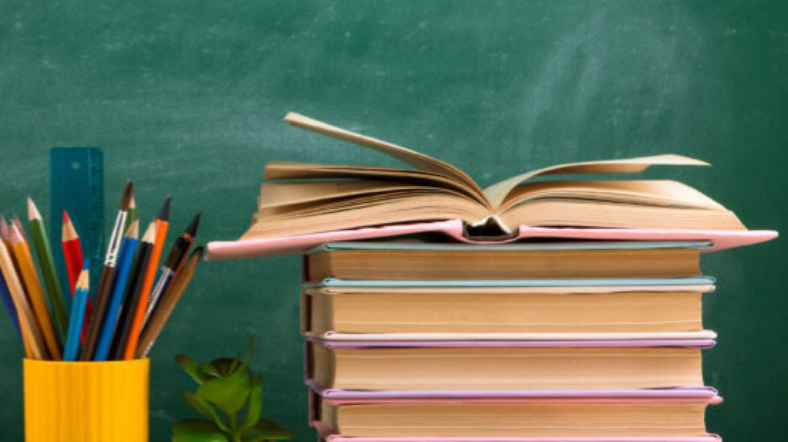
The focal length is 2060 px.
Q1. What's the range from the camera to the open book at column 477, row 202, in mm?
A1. 1261 millimeters

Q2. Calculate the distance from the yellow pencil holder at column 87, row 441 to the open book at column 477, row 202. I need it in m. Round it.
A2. 0.28 meters

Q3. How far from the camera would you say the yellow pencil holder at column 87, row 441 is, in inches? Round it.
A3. 49 inches

